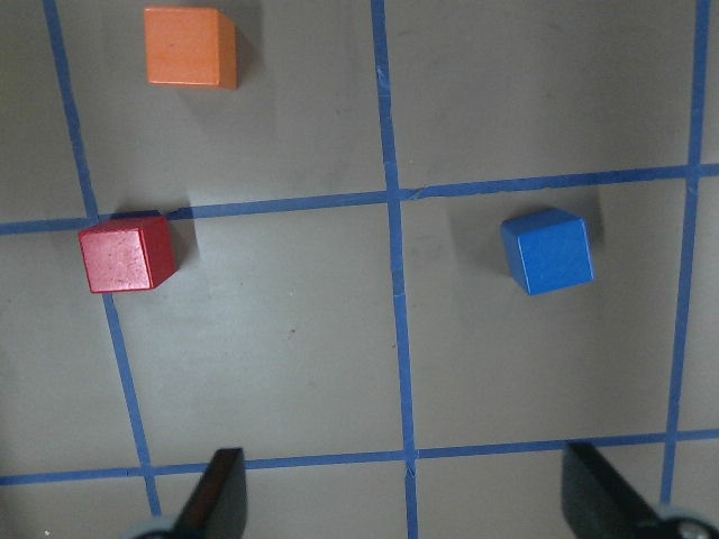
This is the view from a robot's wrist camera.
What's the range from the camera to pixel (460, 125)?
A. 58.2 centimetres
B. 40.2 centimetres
B
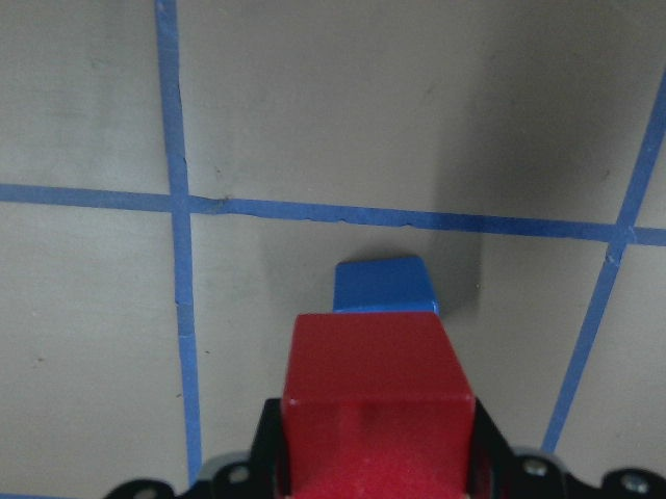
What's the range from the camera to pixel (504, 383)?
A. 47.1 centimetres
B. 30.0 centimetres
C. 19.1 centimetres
B
